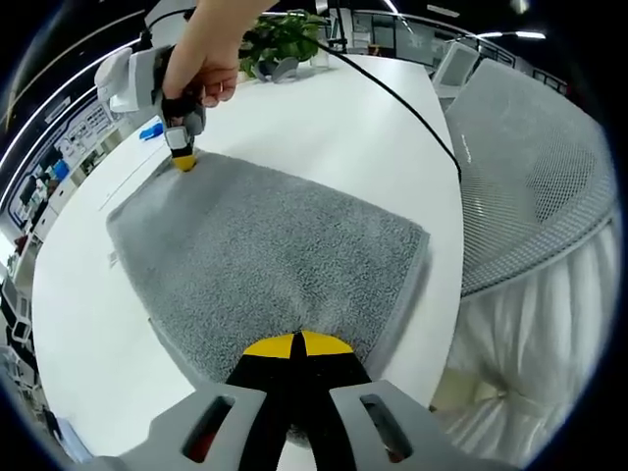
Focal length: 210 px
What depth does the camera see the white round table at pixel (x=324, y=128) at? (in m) 0.288 m.
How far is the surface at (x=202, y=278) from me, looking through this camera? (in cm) 14.0 cm.
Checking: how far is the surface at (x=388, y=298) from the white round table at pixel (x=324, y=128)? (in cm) 26.9 cm.
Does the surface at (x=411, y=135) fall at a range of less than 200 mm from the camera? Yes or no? No.
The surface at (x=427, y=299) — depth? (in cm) 13.2 cm.
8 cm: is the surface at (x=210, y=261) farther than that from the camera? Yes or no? Yes.
